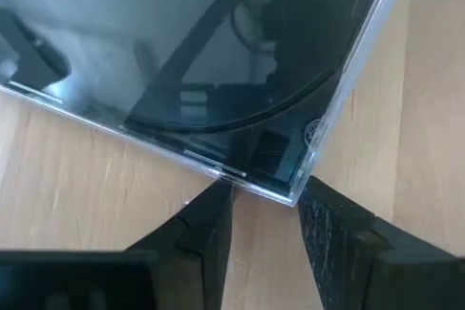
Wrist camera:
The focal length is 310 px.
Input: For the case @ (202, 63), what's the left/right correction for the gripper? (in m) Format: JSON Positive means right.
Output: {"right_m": -0.023}
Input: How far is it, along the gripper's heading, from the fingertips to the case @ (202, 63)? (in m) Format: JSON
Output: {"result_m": 0.019}
